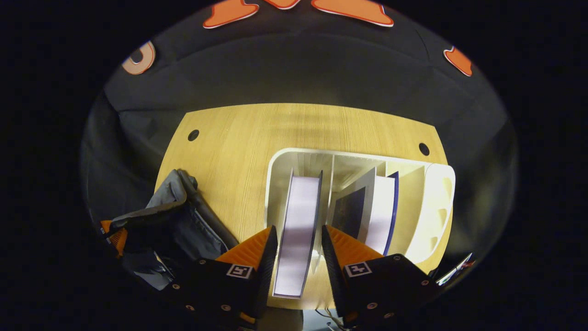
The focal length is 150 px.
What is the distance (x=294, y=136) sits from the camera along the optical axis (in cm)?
43.0

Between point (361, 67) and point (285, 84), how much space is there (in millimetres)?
217

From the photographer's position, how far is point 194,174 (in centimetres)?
40.9

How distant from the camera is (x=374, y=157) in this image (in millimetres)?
190

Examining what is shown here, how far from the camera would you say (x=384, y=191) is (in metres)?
0.133

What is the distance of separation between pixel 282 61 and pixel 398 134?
1.489 ft

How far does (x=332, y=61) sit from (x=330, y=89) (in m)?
0.118

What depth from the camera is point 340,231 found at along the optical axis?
0.416 feet

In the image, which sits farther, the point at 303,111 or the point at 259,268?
the point at 303,111

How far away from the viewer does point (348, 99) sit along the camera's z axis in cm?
39.6

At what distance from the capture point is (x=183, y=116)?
0.517 m

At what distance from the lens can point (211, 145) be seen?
1.446ft

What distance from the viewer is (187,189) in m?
0.358

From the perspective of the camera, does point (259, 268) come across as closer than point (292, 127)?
Yes

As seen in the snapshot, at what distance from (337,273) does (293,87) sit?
46.3cm

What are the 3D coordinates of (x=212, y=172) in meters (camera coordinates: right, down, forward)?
(-0.260, 0.009, 0.406)

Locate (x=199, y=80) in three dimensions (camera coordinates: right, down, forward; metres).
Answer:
(-0.293, -0.310, 0.295)

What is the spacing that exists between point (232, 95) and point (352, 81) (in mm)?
386

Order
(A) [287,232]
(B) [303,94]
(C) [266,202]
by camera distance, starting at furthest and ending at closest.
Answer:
(B) [303,94] → (C) [266,202] → (A) [287,232]

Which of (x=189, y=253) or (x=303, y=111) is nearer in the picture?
(x=189, y=253)

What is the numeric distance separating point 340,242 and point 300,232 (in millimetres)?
48

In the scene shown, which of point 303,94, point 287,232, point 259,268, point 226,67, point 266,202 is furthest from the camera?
point 303,94

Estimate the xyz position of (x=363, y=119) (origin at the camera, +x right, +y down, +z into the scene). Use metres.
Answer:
(0.234, -0.196, 0.441)
